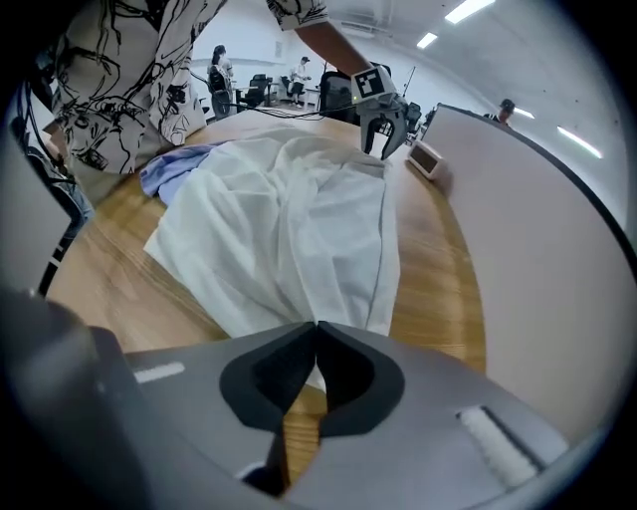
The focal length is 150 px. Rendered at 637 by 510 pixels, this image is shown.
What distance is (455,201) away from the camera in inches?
11.87

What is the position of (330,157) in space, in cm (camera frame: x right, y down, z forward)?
(2.2, -16.8, 25.4)

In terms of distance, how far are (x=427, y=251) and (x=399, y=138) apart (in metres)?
0.25

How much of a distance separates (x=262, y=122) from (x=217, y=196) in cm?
45.5

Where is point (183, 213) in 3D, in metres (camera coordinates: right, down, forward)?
(-0.160, -0.041, 0.140)

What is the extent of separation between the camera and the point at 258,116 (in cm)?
44.4

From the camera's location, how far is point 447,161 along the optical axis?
344 millimetres

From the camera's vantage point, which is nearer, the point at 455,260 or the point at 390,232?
the point at 390,232

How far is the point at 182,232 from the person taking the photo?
134 millimetres

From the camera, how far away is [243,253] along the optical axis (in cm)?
13.5

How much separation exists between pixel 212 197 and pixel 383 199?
0.782 feet

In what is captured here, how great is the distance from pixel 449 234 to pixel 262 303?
0.35 m

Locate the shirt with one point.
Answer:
(289,218)

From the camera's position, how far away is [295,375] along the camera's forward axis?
0.07 meters

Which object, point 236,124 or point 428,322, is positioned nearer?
point 428,322

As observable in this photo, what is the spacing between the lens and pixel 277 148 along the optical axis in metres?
0.23

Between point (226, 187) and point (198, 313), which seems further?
point (226, 187)

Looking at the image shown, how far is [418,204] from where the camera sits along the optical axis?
0.914 feet
